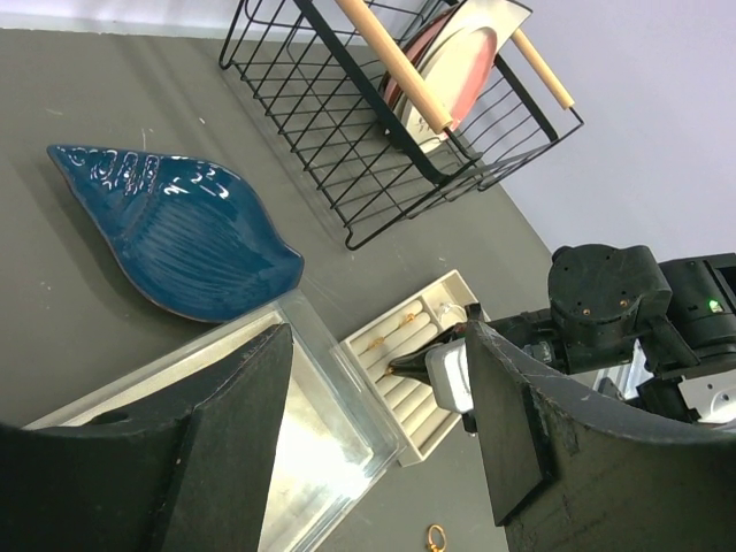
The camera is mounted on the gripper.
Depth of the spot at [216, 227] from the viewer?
41.0 cm.
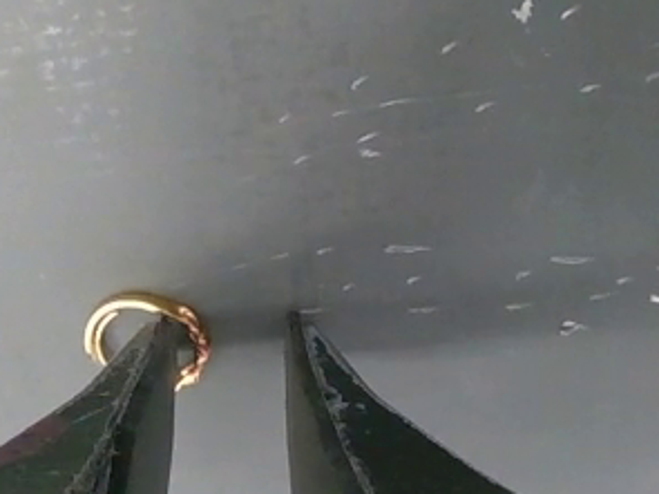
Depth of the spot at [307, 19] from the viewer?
11.8 cm.
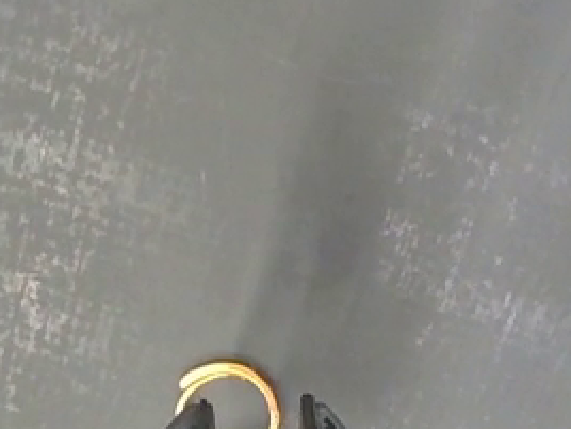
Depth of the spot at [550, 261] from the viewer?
16.2 cm.
